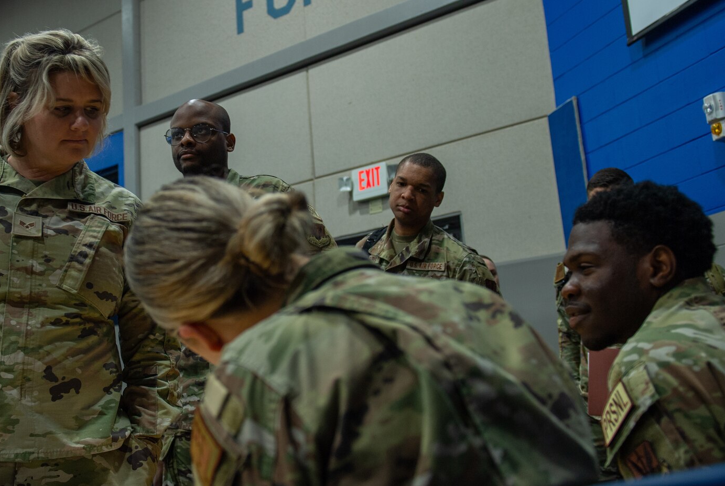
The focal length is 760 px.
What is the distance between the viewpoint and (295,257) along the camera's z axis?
88cm

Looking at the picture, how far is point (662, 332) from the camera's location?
3.95 ft

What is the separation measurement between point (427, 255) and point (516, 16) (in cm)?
169

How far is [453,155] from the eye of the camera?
14.0 feet

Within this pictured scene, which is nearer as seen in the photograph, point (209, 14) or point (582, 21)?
point (582, 21)

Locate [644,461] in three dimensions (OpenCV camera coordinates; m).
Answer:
(0.41, 0.32, 1.10)

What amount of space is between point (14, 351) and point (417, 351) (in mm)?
1114

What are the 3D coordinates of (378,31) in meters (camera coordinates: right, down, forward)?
(0.09, -1.25, 4.56)

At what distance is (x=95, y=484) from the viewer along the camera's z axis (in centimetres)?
151

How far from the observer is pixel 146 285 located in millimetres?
861

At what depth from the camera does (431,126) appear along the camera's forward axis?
172 inches

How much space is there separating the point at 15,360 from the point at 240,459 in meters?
1.02

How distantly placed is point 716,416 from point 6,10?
7219mm

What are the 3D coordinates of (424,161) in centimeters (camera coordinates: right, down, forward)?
(27, -35, 329)

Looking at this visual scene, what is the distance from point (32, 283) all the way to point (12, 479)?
1.29 ft

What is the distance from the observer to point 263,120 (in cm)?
501

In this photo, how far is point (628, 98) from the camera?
3552mm

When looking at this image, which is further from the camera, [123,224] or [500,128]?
[500,128]

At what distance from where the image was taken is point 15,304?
1.53 metres

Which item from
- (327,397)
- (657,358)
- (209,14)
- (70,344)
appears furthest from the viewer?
(209,14)

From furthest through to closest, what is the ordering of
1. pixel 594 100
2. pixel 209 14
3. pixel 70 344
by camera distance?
pixel 209 14 → pixel 594 100 → pixel 70 344

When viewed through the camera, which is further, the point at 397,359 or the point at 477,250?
the point at 477,250

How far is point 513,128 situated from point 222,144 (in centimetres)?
202
